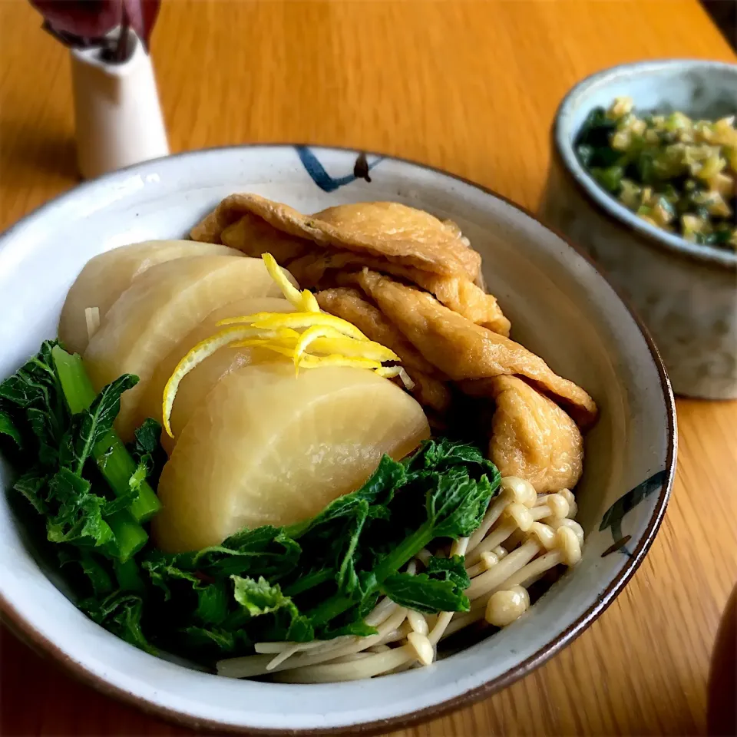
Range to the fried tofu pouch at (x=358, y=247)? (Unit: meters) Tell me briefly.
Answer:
0.305 m, roughly.
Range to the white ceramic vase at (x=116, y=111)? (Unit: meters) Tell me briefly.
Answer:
0.383 m, roughly.
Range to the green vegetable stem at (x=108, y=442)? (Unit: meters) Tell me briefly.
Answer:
0.263 m, roughly.
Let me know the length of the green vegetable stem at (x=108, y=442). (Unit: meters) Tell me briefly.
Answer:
About 0.048 m, I think.
